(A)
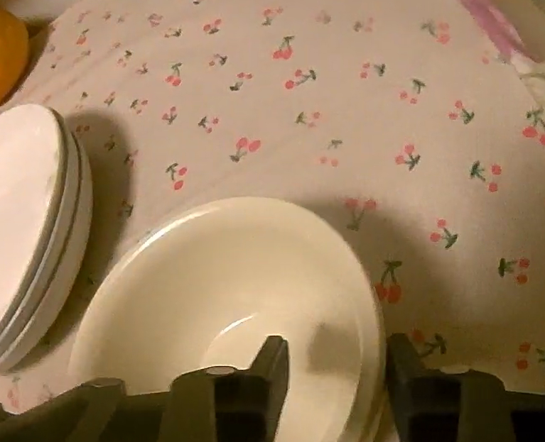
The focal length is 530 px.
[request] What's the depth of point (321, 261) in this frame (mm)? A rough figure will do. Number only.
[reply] 157
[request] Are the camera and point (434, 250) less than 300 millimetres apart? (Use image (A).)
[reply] Yes.
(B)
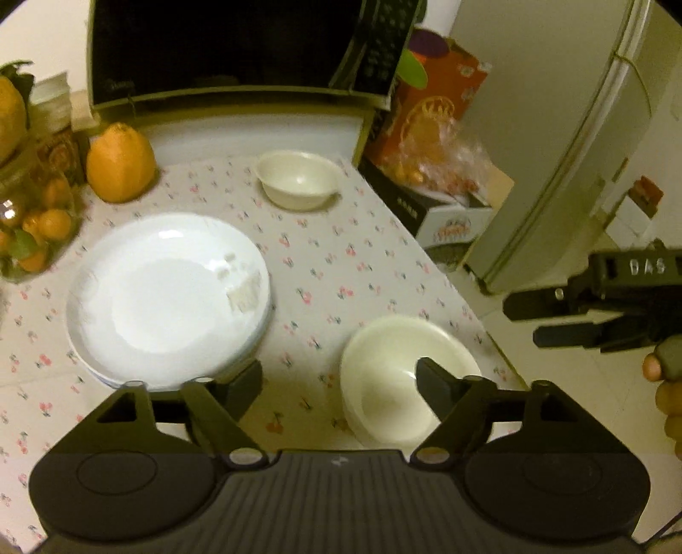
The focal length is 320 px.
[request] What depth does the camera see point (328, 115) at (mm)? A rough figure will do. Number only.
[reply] 482
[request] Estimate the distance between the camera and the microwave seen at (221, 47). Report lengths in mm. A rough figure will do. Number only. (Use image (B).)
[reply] 279
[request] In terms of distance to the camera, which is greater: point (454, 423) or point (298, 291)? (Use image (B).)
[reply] point (298, 291)
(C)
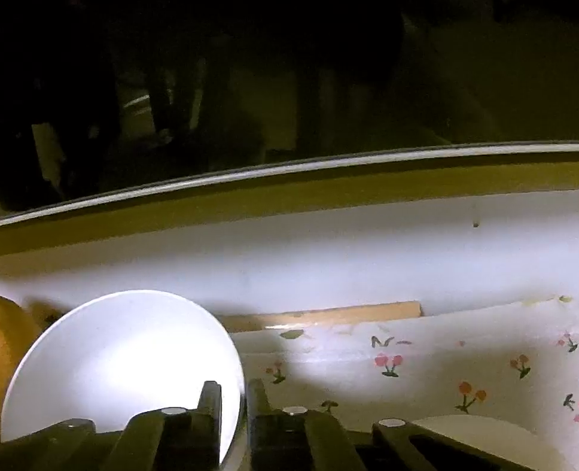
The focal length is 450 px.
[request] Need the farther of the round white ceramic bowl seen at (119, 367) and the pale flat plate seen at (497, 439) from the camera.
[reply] round white ceramic bowl
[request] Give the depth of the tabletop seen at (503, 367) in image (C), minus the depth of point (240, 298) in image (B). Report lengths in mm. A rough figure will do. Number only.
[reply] -55
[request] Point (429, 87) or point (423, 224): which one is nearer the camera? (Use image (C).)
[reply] point (429, 87)
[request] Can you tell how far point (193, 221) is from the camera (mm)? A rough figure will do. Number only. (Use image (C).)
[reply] 195
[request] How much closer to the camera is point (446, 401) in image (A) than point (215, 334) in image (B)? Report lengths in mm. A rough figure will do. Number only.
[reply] 145
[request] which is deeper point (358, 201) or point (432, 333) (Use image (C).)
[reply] point (432, 333)
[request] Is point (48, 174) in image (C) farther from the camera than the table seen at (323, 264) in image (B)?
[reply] No.
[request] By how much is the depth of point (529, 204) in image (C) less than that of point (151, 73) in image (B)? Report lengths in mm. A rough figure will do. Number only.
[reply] 76
